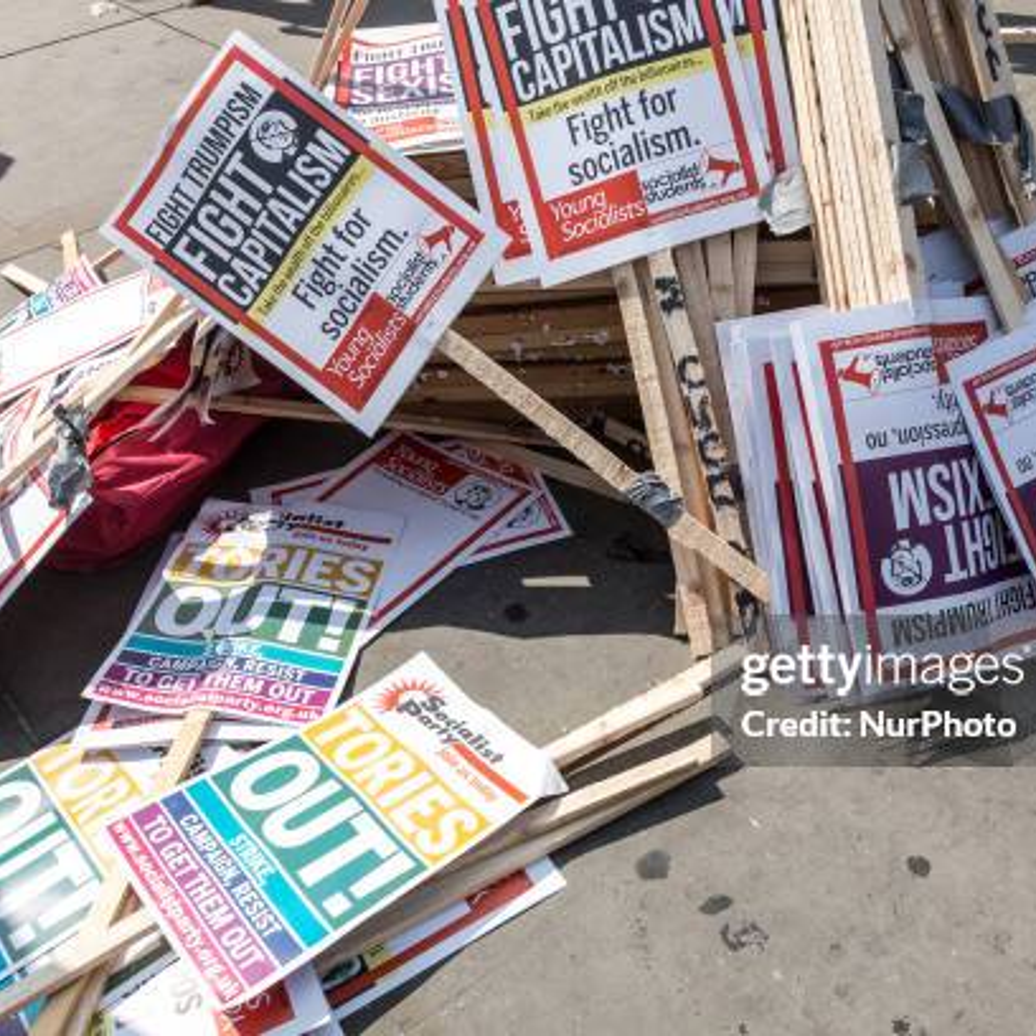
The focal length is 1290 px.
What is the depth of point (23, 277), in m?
5.205
